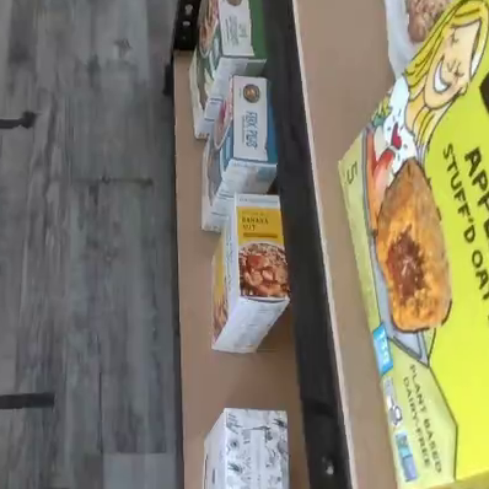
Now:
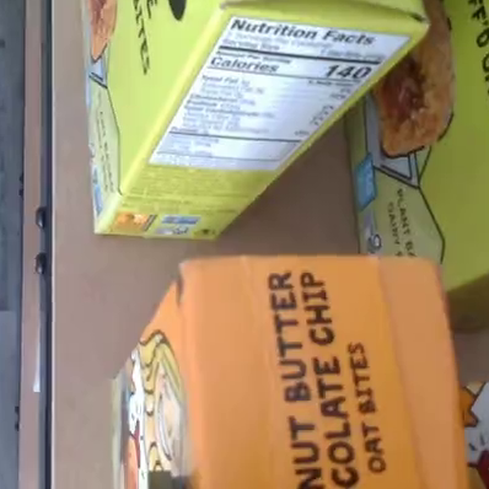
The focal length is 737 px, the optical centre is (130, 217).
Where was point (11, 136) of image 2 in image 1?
[162, 273]
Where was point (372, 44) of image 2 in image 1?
out of view
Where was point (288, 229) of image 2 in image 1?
out of view
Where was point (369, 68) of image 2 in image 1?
out of view
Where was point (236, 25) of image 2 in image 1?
out of view
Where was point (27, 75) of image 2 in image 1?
[178, 216]
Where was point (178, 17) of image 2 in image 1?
out of view
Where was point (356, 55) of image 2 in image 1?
out of view
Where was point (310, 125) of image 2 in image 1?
out of view
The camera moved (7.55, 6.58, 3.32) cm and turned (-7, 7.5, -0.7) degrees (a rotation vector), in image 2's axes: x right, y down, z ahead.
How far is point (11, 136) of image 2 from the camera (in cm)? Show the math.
In image 1: (162, 273)
Lens distortion: small
Corrected for the turn = (162, 273) rotated by (7, -7.5, 0.7) degrees = (65, 183)
Shift in x = 65 − 11 = 54 px
Pixels from centre = 65 − 130 = -65 px
Depth = (focal length × move right − pixels from centre × move ahead) / shift = (737 × 7.55 − (-65) × 3.32) / 54 = (5564.35 − (-215.8)) / 54 = 5780.15 / 54 = 107.0 cm
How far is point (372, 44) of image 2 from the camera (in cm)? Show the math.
In image 1: out of view, so can't triangulate
Estimated depth ≈ 16.3 cm
